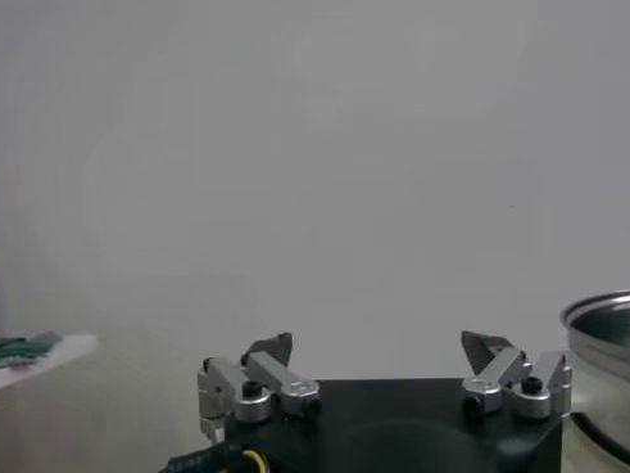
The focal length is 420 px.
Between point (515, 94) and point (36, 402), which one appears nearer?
point (515, 94)

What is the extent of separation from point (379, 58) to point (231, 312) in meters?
0.438

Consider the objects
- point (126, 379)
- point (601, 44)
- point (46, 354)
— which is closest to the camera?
point (46, 354)

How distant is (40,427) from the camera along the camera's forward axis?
2.326 feet

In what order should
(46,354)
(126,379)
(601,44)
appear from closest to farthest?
(46,354)
(601,44)
(126,379)

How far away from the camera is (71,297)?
0.699 m

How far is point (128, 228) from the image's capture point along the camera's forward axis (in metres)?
0.681

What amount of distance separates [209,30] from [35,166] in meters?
0.348

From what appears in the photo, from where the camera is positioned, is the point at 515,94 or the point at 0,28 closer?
the point at 515,94

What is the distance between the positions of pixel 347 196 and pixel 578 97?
360mm

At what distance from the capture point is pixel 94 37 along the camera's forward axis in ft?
2.240

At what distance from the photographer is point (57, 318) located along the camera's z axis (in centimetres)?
70.3

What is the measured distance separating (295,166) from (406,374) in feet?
1.148

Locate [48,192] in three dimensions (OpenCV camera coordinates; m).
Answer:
(-0.416, -0.069, 0.702)

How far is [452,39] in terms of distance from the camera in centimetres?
59.5

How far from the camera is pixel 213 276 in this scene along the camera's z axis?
660 mm

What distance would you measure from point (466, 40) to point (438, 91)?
8.4cm

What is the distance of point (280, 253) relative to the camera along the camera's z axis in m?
0.642

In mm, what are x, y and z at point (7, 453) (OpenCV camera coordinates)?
(-489, 346, 718)

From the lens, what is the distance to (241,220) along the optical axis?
65.1 centimetres

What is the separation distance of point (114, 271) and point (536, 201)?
647 millimetres

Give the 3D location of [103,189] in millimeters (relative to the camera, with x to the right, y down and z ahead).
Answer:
(-326, -72, 687)

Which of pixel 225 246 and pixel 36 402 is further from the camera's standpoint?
pixel 36 402
